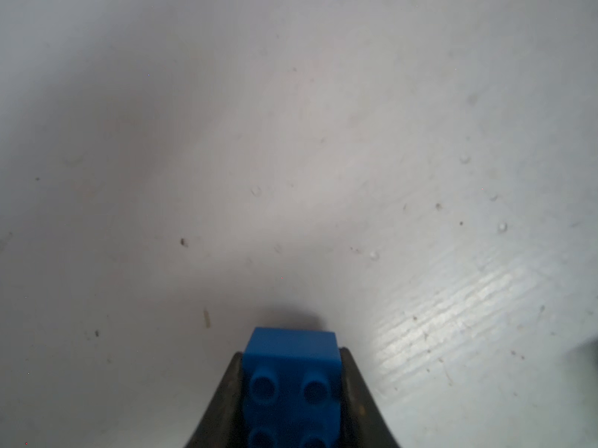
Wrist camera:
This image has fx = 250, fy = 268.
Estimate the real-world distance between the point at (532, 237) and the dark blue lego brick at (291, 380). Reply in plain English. About 10.1 centimeters apart.
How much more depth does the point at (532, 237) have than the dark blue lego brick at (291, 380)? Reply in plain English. The point at (532, 237) sits 2.4 centimeters further back.
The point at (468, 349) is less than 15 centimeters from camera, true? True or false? True.
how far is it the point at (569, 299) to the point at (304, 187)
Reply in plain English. Somewhere around 10.7 centimeters.
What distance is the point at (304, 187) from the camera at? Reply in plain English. The point at (304, 187) sits about 10.4 centimeters away.
